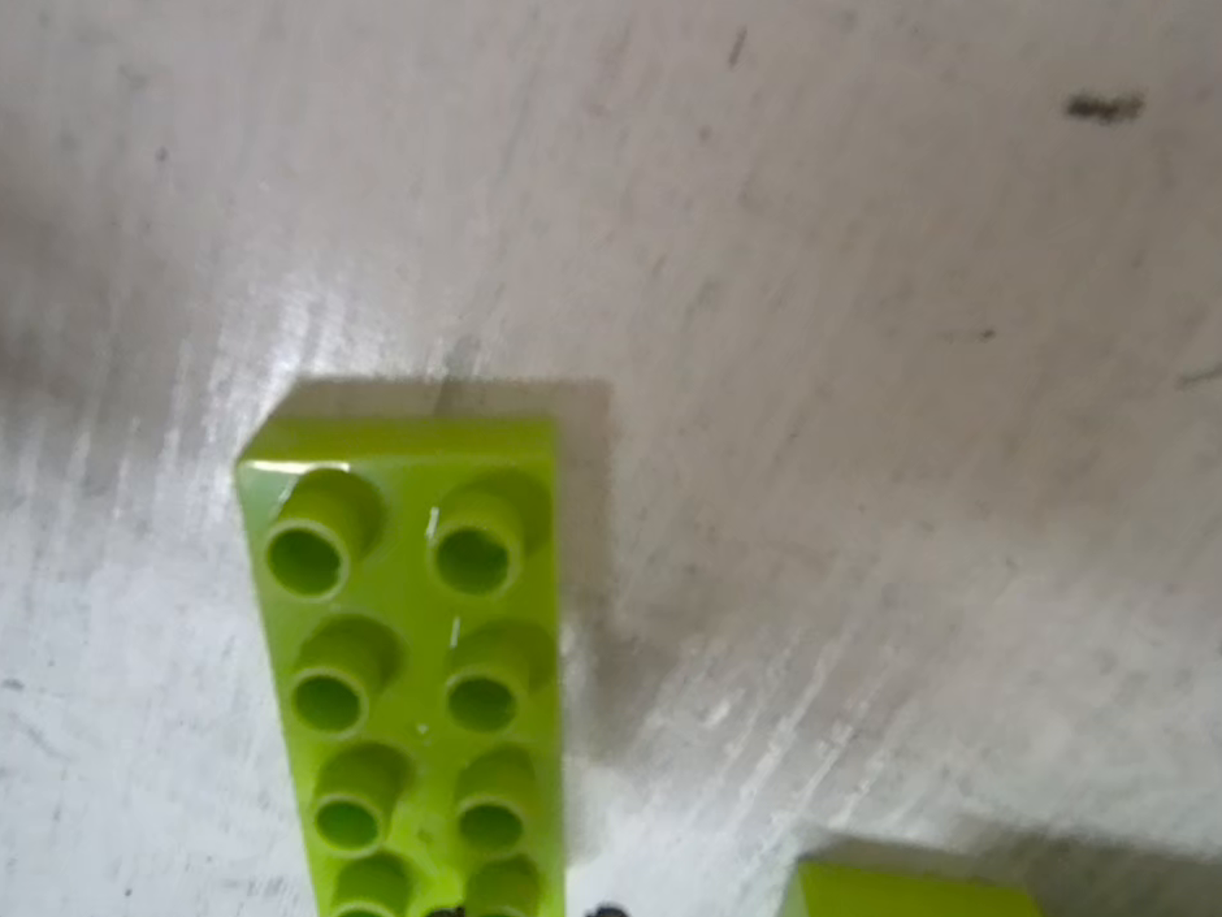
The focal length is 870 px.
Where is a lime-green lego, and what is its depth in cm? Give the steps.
Position in the image: (398, 513)
Endpoints: (277, 690), (558, 684)
Span in pixels = sqrt((558 - 277)^2 + (690 - 684)^2) = 281 px
Physical span ≈ 3.1 cm
Depth = focal length * physical span / span in pixels = 870 * 3.1 / 281 = 9.6 cm
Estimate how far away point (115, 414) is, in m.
0.10
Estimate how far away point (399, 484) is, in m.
0.09
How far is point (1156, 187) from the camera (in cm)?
8.4
